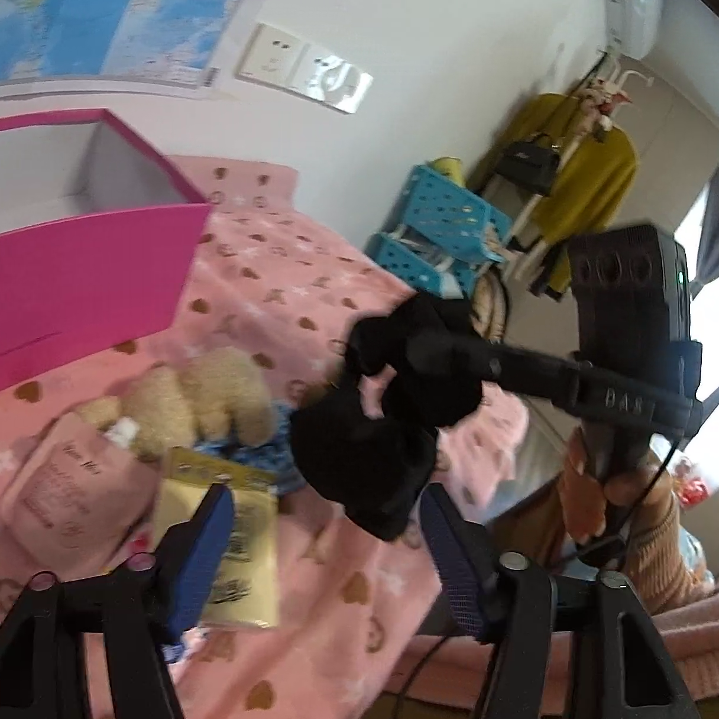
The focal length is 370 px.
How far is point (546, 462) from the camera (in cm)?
158.5
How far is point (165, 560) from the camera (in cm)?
7.4
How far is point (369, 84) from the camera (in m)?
0.443
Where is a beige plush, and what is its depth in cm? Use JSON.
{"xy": [224, 386], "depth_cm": 18.1}
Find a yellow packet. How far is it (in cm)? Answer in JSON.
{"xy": [244, 595], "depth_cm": 11.6}
